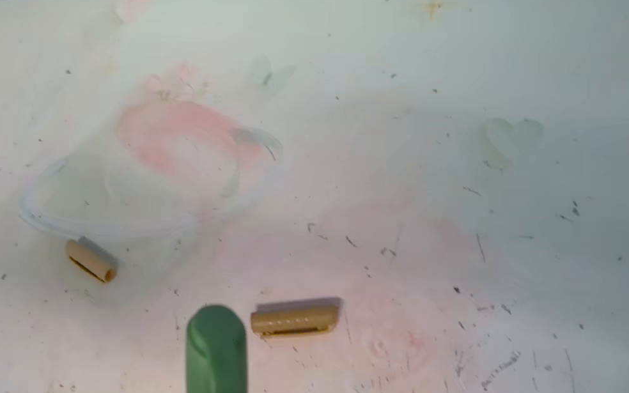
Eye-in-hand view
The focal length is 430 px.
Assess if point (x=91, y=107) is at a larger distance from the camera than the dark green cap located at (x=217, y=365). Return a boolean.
true

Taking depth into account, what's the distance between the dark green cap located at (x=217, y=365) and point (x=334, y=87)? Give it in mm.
Looks like 325 millimeters.

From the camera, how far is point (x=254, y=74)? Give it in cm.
It's 40.4 centimeters away.

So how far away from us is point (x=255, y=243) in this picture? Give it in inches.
It's 13.0 inches away.

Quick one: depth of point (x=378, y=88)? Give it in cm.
37.4 centimeters from the camera.

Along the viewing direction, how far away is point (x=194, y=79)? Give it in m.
It's about 0.415 meters away.

